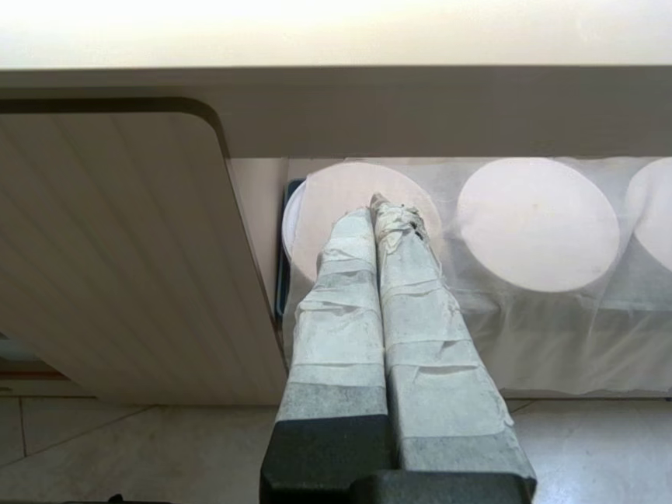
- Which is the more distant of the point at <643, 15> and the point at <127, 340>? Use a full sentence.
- Seen from the camera, of the point at <643, 15> and the point at <127, 340> the further one is the point at <127, 340>.
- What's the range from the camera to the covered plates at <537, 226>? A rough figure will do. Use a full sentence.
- Along the camera's viewing axis, the covered plates at <537, 226> is 0.76m out.
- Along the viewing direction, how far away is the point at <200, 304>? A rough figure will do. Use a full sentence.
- The point at <200, 304> sits 0.63m from the camera.
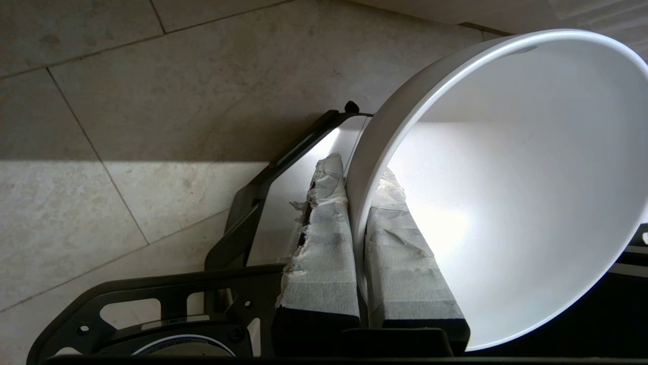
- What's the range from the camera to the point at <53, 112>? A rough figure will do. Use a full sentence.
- Along the camera's viewing axis, the point at <53, 112> is 0.52m out.
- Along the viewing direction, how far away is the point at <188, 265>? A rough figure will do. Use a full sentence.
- The point at <188, 265> sits 0.66m from the camera.
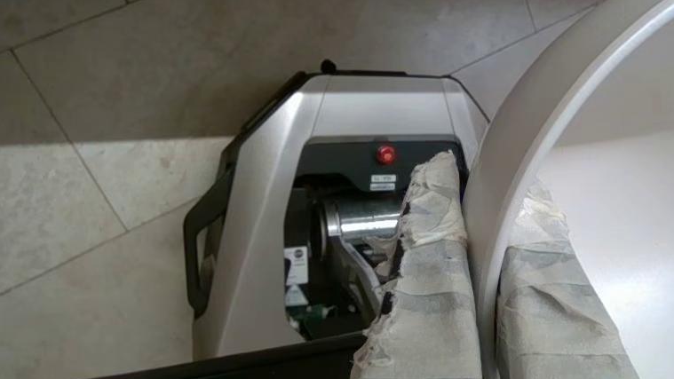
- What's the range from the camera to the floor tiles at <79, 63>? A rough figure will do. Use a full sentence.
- Along the camera's viewing axis, the floor tiles at <79, 63> is 0.99m out.
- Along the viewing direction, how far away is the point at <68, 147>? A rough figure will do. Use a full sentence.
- The point at <68, 147> sits 1.01m from the camera.
